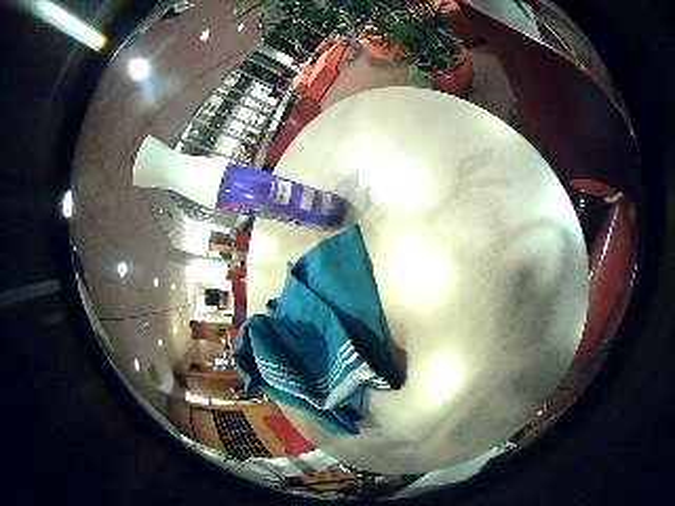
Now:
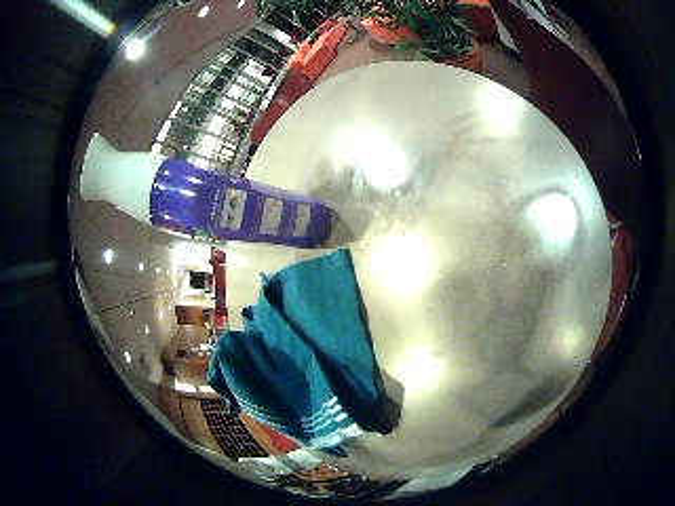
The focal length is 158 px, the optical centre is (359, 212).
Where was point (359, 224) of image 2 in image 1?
[364, 206]
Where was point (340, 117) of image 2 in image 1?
[347, 135]
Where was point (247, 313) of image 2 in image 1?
[272, 303]
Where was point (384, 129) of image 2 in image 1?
[378, 141]
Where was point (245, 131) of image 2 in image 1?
[256, 152]
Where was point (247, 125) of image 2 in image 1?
[258, 146]
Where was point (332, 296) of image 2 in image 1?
[347, 260]
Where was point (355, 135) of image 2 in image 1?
[358, 148]
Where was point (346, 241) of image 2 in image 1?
[356, 219]
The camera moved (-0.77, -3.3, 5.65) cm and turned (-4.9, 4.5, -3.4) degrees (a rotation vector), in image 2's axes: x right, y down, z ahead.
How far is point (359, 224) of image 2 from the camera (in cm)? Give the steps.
In image 1: (364, 206)
Lens distortion: small
With the camera's turn undone = (364, 206) rotated by (4.9, -4.5, 3.4) degrees = (352, 192)
Parallax in y = 192 − 224 = -32 px
Pixels from centre = 192 − 212 = -20 px
Depth = (focal length × move down − pixels from centre × move ahead) ÷ parallax = (158 × (-3.3) − (-20) × 5.65) ÷ (-32) = (-521.4 − (-113)) ÷ (-32) = -408.4 ÷ (-32) = 12.8 cm
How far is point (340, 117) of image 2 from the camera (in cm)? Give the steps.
In image 1: (347, 135)
Lens distortion: too large to triangulate
Depth ≈ 18.3 cm
